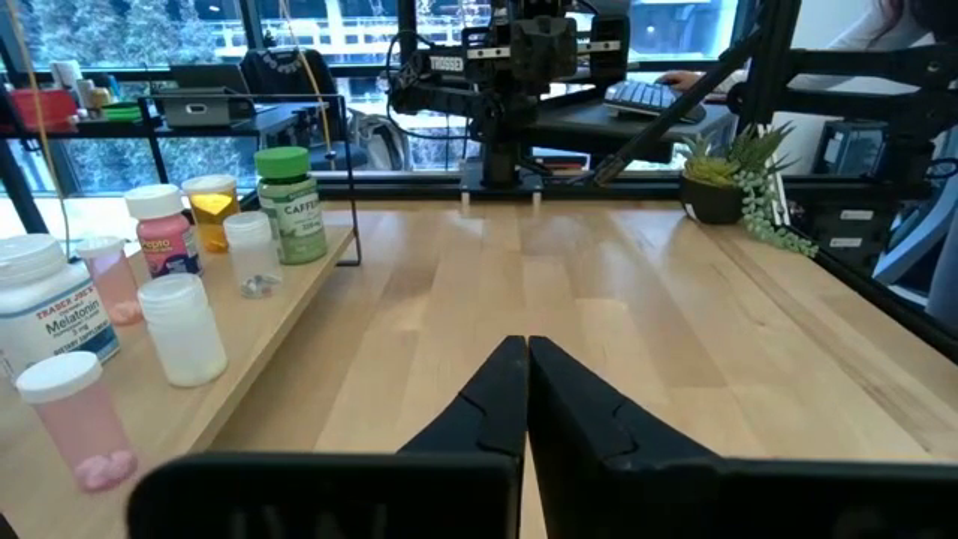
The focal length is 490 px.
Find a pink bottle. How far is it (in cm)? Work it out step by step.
Position in the image: (62, 387)
Edges: (49, 358), (113, 486)
Apparent size = sqrt((113 - 49)**2 + (486 - 358)**2) = 143 px
True size ~ 6.4 cm
Depth = focal length * true size / apparent size = 490 * 6.4 / 143 = 21.9 cm
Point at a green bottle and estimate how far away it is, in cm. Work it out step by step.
Position in the image: (288, 187)
Edges: (279, 147), (300, 262)
Apparent size = sqrt((300 - 279)**2 + (262 - 147)**2) = 117 px
True size ~ 10.4 cm
Depth = focal length * true size / apparent size = 490 * 10.4 / 117 = 43.6 cm
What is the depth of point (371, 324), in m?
0.426
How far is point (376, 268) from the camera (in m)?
0.528
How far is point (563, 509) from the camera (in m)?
0.076
